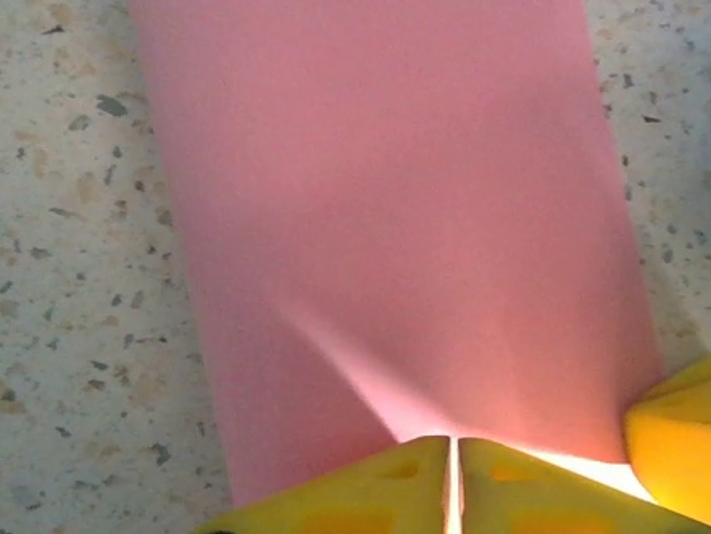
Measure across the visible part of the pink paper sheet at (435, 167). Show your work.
Physical size ≈ 8.9 cm
Opposite edges: (176, 222), (609, 132)
Apparent size = √((609 − 176)² + (222 − 132)²) = 442 px
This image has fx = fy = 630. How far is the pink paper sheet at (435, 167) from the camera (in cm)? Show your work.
Depth = focal length × physical size ÷ apparent size = 630 × 8.9 ÷ 442 = 12.7 cm
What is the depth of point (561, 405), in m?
0.126
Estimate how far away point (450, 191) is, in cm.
12.3
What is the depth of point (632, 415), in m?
0.126
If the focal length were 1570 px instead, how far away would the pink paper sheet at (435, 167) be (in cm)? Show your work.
Depth = focal length × physical size ÷ apparent size = 1570 × 8.9 ÷ 442 = 31.6 cm
